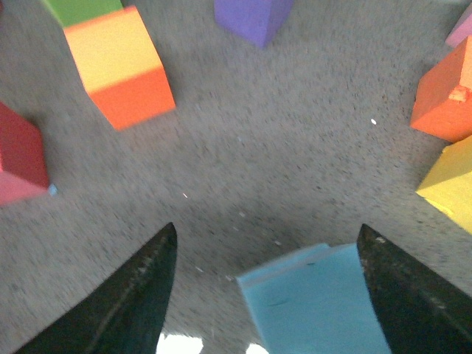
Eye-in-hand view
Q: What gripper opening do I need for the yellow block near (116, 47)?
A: 2.4 in
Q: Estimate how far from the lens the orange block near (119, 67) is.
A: 8.9 in
